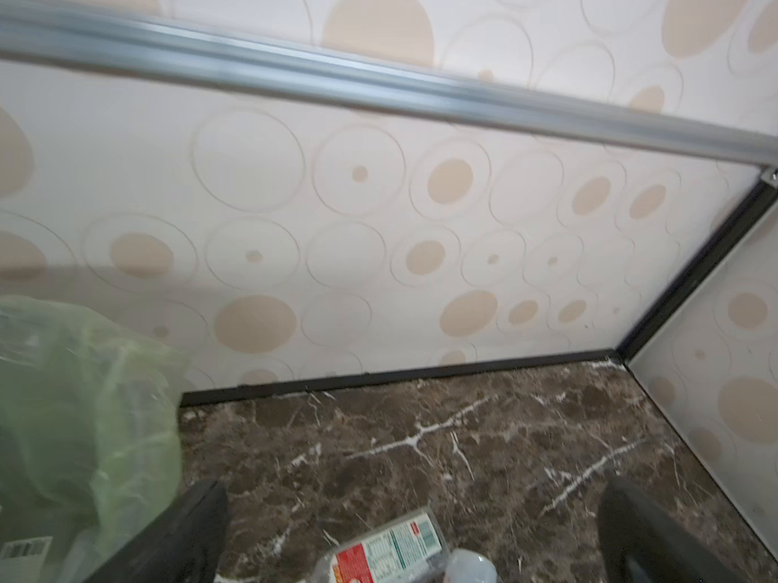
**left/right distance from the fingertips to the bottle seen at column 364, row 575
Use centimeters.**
4.5 left

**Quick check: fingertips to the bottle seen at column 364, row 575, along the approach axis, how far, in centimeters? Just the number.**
15.1

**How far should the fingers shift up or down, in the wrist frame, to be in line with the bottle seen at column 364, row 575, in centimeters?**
32.2 down

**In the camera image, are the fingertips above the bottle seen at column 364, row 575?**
yes

